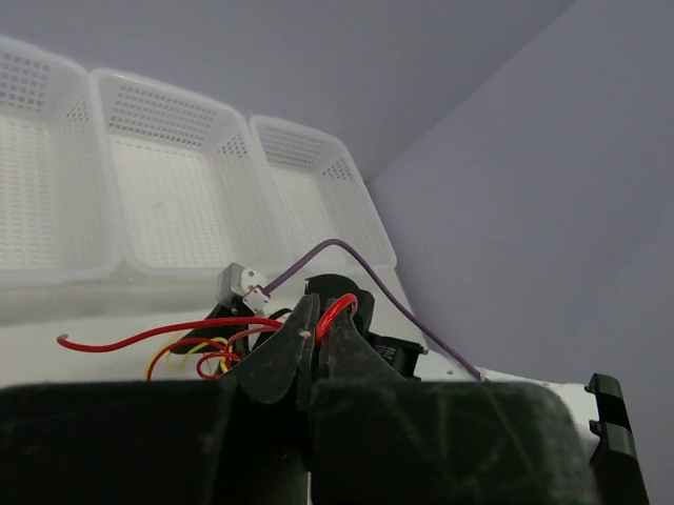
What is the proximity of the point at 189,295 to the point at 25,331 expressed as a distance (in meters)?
0.21

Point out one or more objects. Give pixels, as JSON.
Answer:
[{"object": "red cable", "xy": [339, 307]}]

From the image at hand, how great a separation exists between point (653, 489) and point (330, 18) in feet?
3.13

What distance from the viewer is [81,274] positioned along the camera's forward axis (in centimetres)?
44.2

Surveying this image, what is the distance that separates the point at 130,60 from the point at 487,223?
743 millimetres

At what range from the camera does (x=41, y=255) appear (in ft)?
1.70

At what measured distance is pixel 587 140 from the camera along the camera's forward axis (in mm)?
776

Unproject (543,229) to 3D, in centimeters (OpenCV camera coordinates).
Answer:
(41.3, -5.8, 83.0)

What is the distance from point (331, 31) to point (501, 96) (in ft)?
1.41

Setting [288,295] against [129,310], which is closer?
[129,310]

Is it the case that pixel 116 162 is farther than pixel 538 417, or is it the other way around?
pixel 116 162

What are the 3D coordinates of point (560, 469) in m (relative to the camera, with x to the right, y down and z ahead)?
(0.016, 0.016, 0.030)

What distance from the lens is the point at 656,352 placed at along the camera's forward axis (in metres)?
0.70

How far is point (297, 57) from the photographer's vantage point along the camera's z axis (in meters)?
0.71

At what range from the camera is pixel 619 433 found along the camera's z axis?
1.205 feet

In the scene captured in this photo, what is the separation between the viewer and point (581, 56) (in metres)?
0.78

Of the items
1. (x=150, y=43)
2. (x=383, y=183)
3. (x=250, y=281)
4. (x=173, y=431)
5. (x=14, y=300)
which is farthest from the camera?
(x=383, y=183)

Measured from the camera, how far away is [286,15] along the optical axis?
632mm
